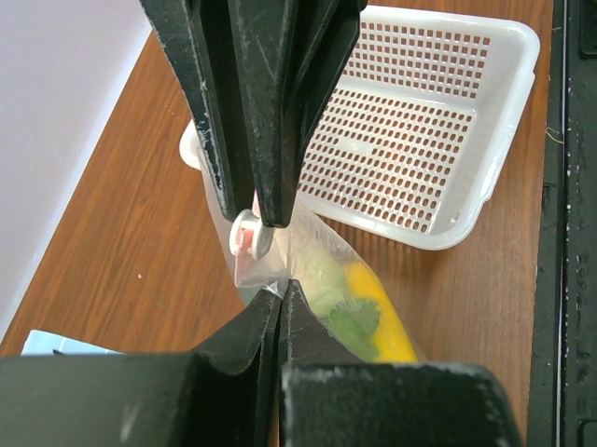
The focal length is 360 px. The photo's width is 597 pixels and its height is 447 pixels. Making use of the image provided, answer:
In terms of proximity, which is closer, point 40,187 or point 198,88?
point 198,88

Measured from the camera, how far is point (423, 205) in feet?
1.438

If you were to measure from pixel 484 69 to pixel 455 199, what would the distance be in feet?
0.503

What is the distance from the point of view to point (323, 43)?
0.122 m

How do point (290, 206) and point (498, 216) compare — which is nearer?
point (290, 206)

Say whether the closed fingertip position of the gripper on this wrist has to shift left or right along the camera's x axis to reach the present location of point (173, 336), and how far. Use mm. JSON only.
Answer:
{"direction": "left", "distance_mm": 162}

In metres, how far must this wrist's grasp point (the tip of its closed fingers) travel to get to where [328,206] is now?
0.213

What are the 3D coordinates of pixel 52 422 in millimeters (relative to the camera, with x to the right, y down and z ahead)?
(-21, 16, 29)

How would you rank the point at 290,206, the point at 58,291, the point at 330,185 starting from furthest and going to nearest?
the point at 58,291 > the point at 330,185 > the point at 290,206

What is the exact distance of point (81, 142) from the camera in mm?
644

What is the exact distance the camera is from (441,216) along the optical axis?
42.2cm

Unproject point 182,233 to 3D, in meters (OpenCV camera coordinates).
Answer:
(-0.177, 0.010, 0.527)

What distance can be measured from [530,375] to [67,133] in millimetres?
747

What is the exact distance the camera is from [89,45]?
0.633m

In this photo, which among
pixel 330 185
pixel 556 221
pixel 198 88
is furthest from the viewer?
pixel 330 185

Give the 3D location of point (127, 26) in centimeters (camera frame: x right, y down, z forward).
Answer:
(-34.5, -39.0, 69.9)

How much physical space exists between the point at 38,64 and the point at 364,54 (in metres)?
0.503

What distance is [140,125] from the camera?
63.7cm

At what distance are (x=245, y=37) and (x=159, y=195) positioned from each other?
1.724 feet

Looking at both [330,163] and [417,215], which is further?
[330,163]

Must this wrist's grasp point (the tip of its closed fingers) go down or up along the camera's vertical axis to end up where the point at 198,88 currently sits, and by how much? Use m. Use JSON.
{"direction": "up", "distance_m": 0.061}

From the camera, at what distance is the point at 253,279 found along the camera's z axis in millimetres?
124

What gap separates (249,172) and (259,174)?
1.3 centimetres

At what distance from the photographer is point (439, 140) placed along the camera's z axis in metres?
0.456

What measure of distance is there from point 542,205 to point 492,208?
54 millimetres

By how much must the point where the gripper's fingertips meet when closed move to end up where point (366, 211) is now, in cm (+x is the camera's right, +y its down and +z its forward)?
(8.4, -4.3, 30.2)

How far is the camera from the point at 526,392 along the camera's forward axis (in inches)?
13.52
